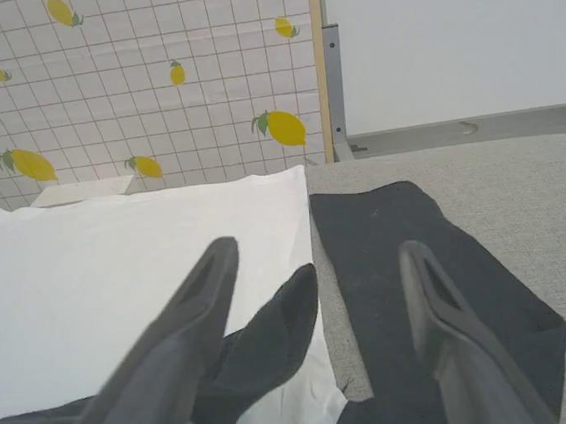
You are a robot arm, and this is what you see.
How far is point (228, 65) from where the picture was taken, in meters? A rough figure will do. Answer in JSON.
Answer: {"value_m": 0.85}
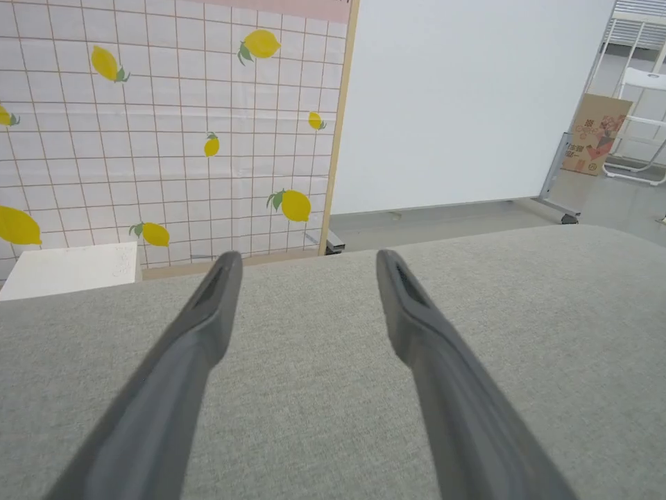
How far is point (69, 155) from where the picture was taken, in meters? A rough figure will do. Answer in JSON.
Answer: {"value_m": 0.58}
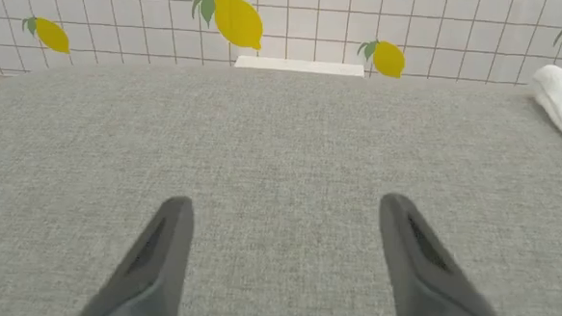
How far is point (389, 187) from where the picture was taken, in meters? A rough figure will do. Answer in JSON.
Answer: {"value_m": 0.22}
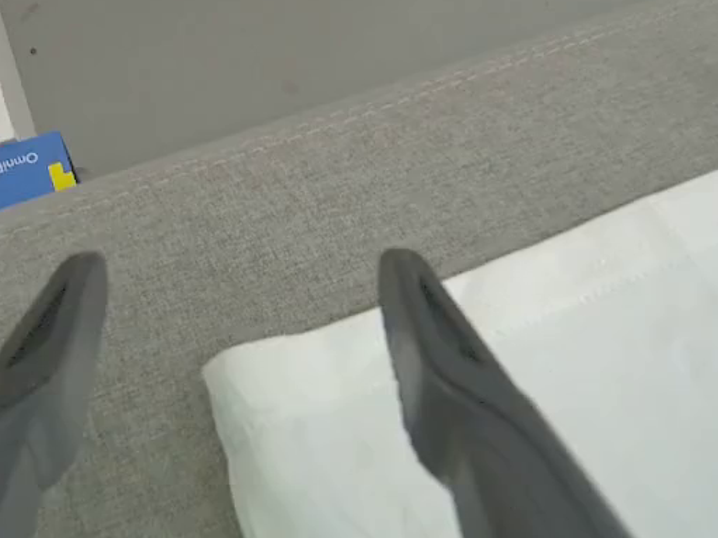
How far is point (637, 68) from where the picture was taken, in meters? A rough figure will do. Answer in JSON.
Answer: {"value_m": 0.23}
